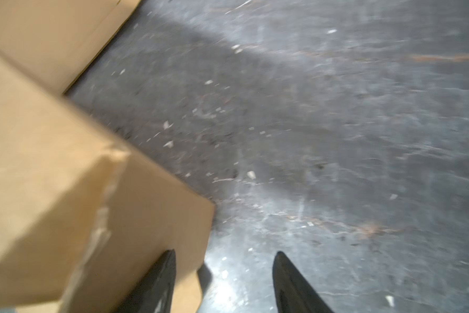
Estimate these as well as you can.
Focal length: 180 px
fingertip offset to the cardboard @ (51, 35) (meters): left: 0.294, up: 0.127, forward: 0.305
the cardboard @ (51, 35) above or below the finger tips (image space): above
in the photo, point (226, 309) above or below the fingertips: below
